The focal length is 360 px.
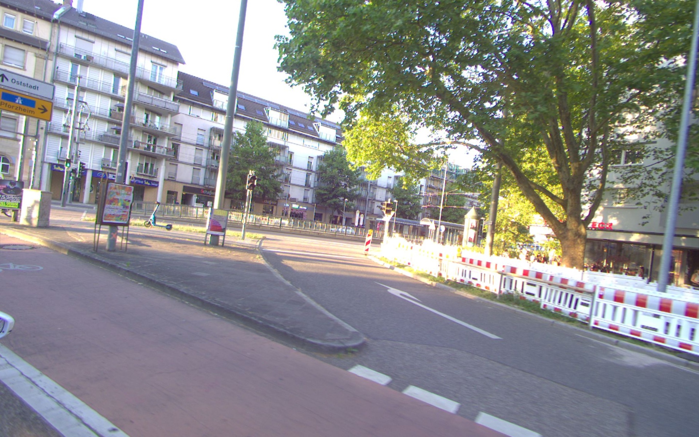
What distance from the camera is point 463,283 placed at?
40.1ft

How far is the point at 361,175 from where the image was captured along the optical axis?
6986 cm

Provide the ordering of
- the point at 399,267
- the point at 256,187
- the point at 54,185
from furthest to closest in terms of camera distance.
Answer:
the point at 54,185
the point at 256,187
the point at 399,267

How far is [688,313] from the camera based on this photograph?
264 inches

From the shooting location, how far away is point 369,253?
22.9m

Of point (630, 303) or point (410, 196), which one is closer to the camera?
point (630, 303)

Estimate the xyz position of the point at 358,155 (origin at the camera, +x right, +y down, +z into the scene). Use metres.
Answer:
(0.44, -4.17, 21.47)

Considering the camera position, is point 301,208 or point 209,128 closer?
point 209,128

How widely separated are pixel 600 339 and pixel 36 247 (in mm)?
12445

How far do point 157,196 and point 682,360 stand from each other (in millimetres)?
54304

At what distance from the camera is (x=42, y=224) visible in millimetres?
10558

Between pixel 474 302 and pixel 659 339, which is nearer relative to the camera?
pixel 659 339

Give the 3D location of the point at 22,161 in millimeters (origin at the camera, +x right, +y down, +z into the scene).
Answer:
(-34910, -6790, 38118)

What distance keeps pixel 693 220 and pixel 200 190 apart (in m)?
52.7

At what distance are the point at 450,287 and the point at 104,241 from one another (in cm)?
999

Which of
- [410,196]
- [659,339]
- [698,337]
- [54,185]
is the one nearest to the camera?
[659,339]

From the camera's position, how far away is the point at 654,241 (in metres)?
21.3

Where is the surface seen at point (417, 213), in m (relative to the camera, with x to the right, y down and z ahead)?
(12.90, -2.66, 69.71)

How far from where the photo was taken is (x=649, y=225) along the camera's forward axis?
2298 centimetres

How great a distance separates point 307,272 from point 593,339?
6.97m

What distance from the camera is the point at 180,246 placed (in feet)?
36.0

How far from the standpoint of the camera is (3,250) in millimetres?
7462

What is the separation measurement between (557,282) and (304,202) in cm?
5560
